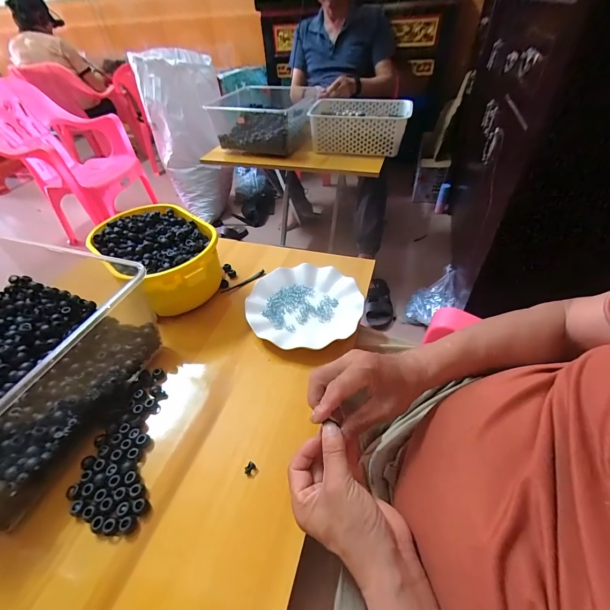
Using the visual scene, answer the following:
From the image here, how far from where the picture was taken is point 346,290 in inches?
20.63

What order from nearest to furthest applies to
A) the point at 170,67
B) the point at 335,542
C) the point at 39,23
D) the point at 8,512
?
the point at 335,542, the point at 8,512, the point at 170,67, the point at 39,23

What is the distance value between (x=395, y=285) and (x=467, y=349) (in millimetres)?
1181

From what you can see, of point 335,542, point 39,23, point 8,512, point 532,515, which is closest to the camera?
point 532,515

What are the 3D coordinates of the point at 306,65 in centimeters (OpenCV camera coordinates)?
(0.9, -115.8, 151.1)

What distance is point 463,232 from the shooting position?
1.517 m

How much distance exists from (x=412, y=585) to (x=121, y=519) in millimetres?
278

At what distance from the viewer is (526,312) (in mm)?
408

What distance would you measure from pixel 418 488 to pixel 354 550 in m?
0.079

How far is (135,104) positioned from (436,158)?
195.2 centimetres

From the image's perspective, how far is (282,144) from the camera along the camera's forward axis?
99.0 cm

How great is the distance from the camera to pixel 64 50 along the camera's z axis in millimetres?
1871

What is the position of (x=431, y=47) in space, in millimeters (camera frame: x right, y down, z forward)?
(614, -1251, 1520)

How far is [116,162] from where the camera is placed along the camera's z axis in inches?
64.03

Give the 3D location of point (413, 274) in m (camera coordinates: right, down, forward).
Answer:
(0.529, -0.150, 1.522)

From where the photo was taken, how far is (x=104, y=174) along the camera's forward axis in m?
1.605

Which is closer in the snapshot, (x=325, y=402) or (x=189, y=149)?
(x=325, y=402)

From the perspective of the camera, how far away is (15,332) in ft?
1.414

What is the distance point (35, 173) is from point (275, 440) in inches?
72.83

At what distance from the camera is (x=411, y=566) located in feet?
0.801

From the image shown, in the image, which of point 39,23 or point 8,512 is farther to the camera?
point 39,23

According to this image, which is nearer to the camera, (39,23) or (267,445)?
(267,445)

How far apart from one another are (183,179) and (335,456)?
172.6 cm
